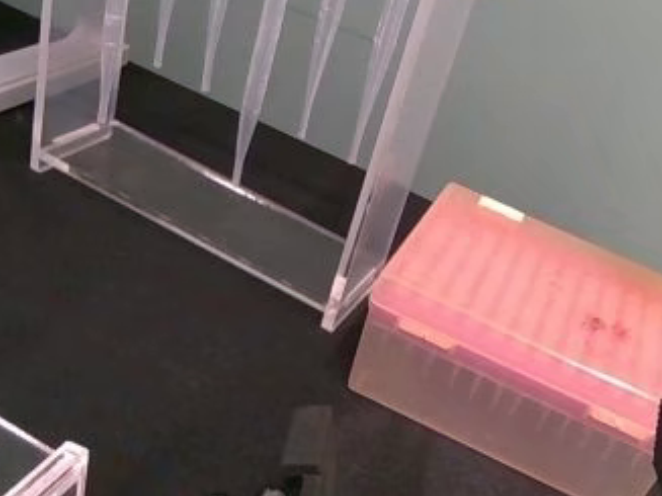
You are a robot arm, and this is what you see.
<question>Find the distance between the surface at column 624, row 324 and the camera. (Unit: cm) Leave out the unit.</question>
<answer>29.0</answer>
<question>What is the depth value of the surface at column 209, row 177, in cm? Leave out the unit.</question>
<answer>37.5</answer>
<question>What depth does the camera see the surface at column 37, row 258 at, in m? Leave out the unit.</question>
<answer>0.325</answer>
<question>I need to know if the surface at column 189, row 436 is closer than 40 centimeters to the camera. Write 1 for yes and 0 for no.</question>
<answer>1</answer>
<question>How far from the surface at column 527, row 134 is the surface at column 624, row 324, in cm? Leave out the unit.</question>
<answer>44.7</answer>
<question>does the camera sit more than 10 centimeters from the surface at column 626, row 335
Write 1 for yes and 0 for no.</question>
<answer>1</answer>
